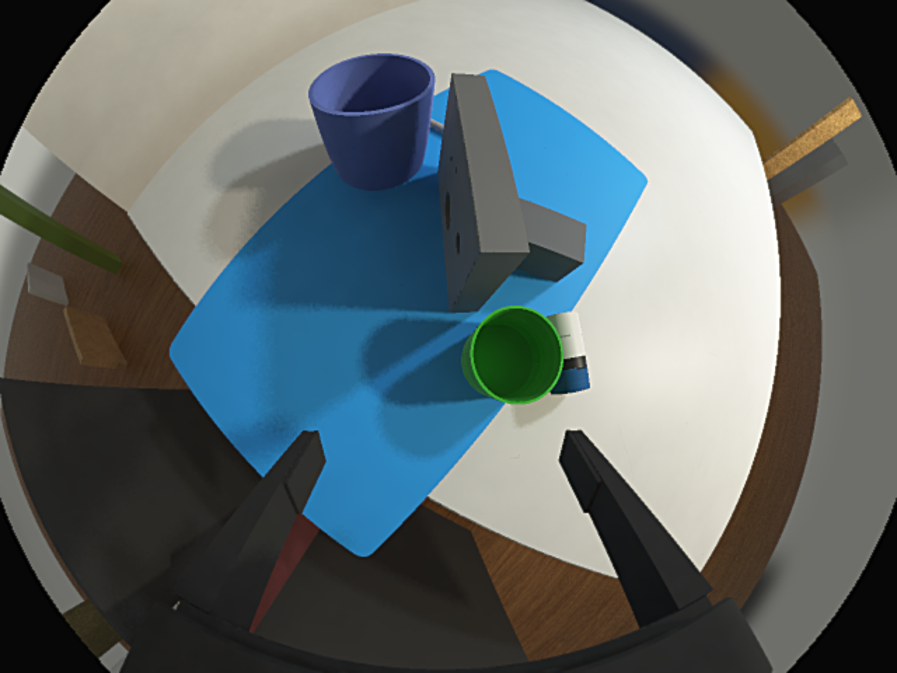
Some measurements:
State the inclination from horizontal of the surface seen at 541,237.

about 1°

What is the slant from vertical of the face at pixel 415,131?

about 1°

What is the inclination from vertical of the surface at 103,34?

about 0°

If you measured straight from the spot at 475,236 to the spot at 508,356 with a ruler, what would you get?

about 0.123 metres

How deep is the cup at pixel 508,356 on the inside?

about 0.045 metres

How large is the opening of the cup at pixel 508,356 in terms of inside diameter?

about 0.060 metres

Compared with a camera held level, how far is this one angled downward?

about 79°

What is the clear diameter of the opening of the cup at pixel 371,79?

about 0.090 metres

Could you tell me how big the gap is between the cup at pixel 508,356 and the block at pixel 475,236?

about 0.011 metres

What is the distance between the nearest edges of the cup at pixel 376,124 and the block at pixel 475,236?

about 0.014 metres

